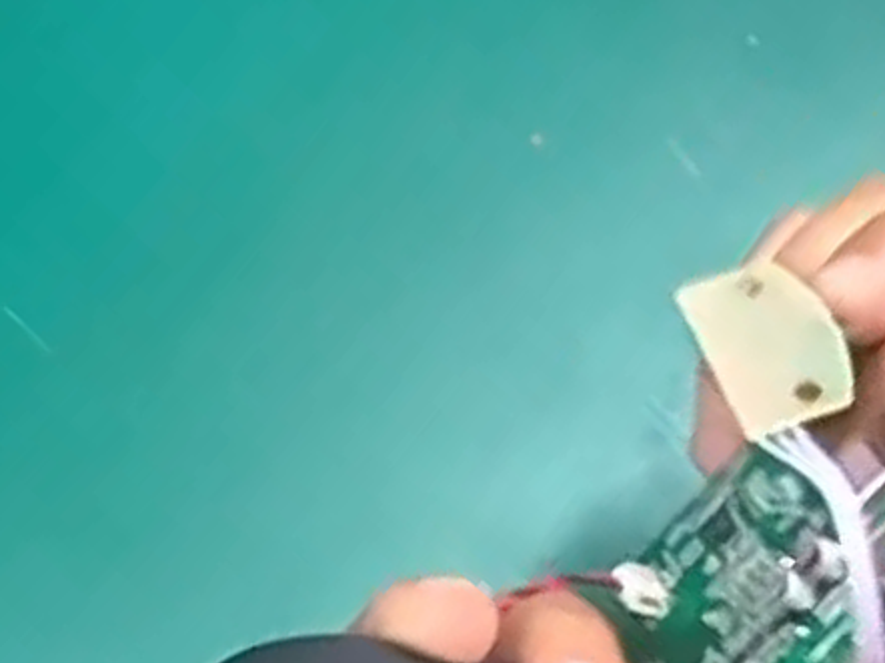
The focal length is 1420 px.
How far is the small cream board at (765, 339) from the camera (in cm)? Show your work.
Opposite edges: (736, 268), (808, 424)
Real size ~ 2.1 cm
Size in the image = sqrt((808 - 736)**2 + (424 - 268)**2) = 172 px
Depth = focal length * real size / size in the image = 1420 * 2.1 / 172 = 17.3 cm
